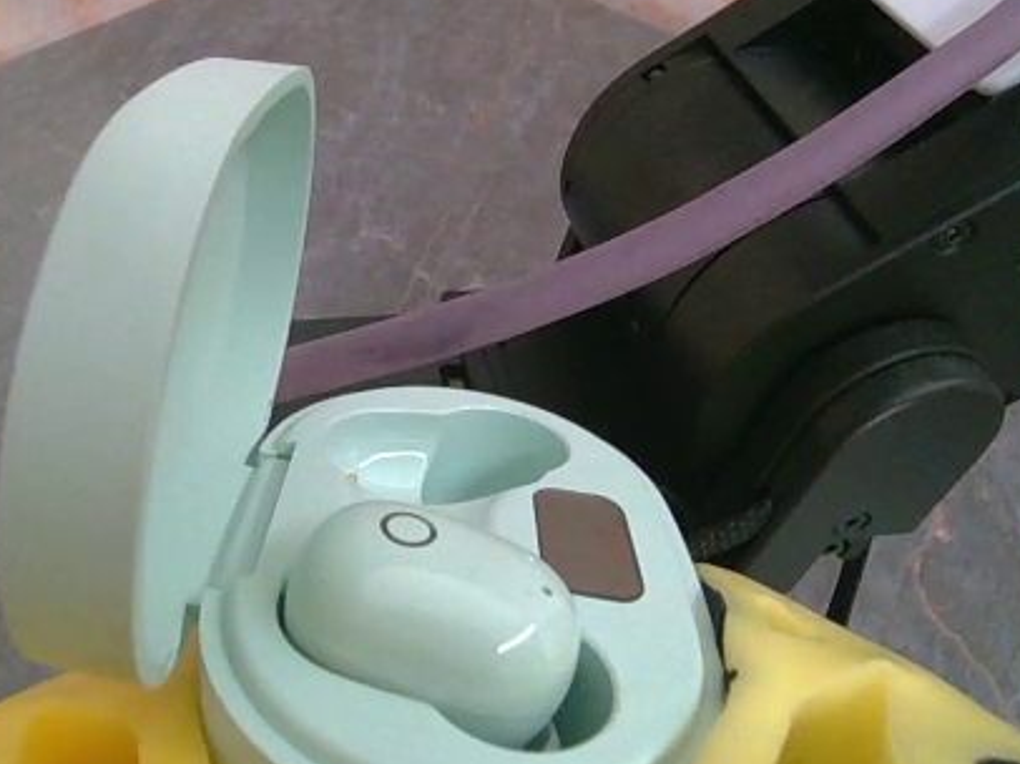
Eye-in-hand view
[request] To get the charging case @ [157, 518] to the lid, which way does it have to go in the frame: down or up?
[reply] up
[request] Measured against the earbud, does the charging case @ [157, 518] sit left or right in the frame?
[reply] left
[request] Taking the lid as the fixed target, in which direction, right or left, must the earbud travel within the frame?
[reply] left
